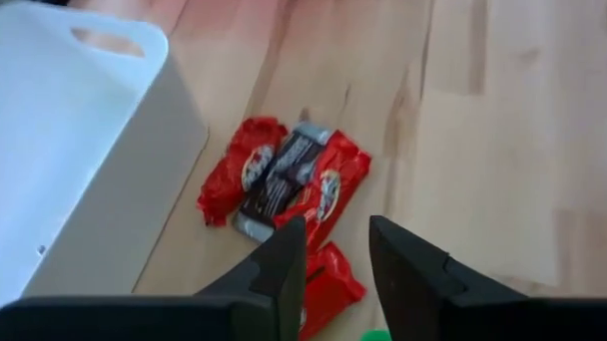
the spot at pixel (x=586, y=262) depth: 18.3 cm
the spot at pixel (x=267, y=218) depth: 20.6 cm
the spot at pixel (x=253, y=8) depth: 30.1 cm
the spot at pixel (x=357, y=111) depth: 24.2 cm
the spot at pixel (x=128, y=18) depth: 31.6 cm
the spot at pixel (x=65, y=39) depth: 22.2 cm
